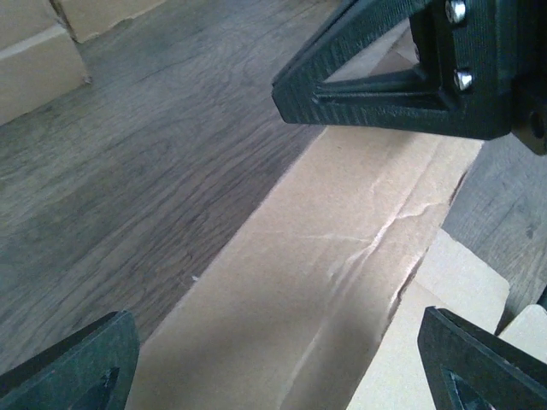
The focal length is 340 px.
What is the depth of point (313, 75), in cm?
11.7
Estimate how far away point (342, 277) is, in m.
0.112
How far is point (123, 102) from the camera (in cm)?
31.4
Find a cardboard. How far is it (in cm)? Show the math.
Location: (279, 326)
Endpoints: (232, 239), (390, 319)
Apparent size = √((390 − 232)² + (319 − 239)²) = 177 px
True size ≈ 5.8 cm
Distance = focal length × true size / apparent size = 340 × 5.8 / 177 = 11.1 cm
